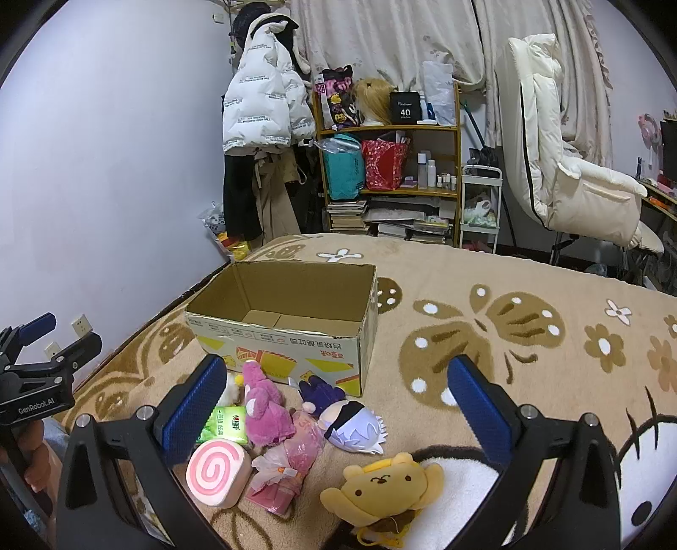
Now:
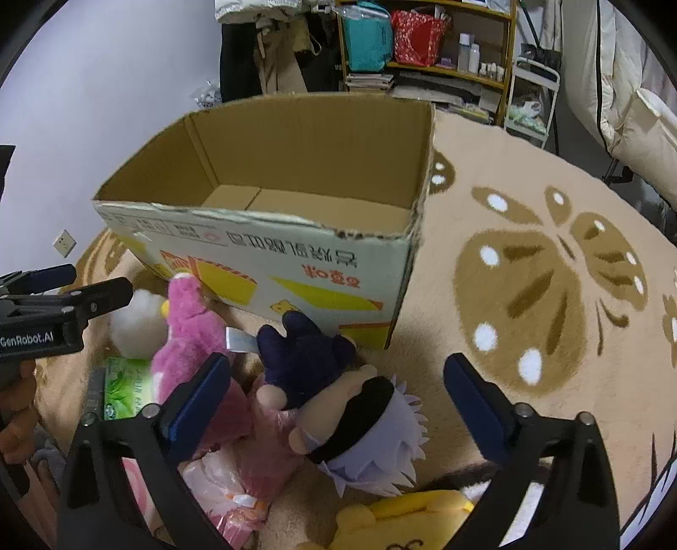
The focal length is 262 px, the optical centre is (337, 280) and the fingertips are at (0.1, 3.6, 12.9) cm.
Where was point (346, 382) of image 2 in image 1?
[340, 402]
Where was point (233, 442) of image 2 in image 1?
[284, 440]
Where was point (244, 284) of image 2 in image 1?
[289, 364]
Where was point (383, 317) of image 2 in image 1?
[355, 372]
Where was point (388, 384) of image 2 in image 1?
[361, 403]
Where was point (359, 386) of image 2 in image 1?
[346, 403]
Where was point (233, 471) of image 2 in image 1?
[284, 455]
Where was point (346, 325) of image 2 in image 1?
[339, 380]
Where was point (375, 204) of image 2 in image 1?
[345, 321]
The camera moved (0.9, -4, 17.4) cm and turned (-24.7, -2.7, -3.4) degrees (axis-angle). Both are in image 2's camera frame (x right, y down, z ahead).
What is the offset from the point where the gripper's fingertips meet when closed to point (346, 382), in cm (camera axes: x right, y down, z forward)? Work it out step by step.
In image 1: (340, 402)
Lens distortion: too large to triangulate
Depth ≈ 12.5 cm
Right of the camera ≈ 0.5 cm
Down from the camera ≈ 5.1 cm
Offset = (right, down, depth) − fingertips = (0.5, 5.1, 12.5) − (0.1, 3.6, 12.9) = (0.4, 1.5, -0.4) cm
Between the fingers? maybe
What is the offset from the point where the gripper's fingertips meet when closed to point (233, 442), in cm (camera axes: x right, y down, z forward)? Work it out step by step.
In image 1: (284, 440)
Lens distortion: large, but it mostly cancels out here
With the camera's turn undone = (284, 440) rotated by (24.7, 2.7, 3.4) degrees = (298, 308)
Shift in y = 308 − 442 = -134 px
Pixels from centre = 308 − 280 = 28 px
Depth = (focal length × move down − pixels from centre × move ahead) ÷ shift = (262 × (-4) − 28 × 17.4) ÷ (-134) = (-1048 − 487.2) ÷ (-134) = -1535.2 ÷ (-134) = 11.5 cm
Right of the camera ≈ -5.7 cm
Down from the camera ≈ 8.9 cm
Offset = (right, down, depth) − fingertips = (-5.7, 8.9, 11.5) − (0.1, 3.6, 12.9) = (-5.8, 5.3, -1.4) cm
Between the fingers? no
